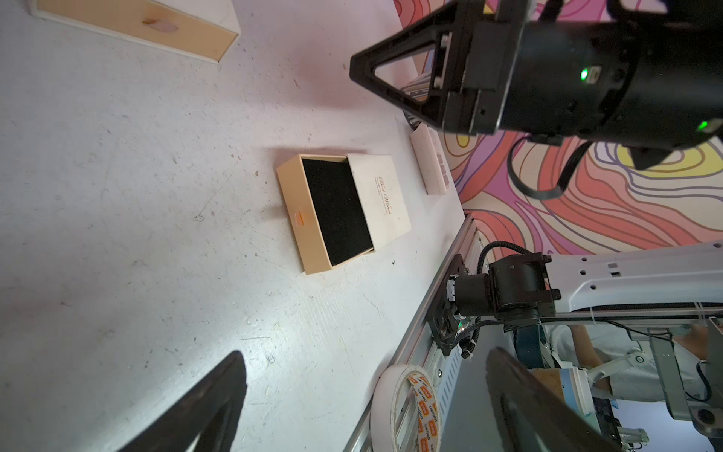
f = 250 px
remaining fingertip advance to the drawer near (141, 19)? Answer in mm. 114
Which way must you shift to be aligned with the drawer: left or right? left
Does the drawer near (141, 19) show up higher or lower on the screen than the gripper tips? higher
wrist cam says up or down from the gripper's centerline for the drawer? up
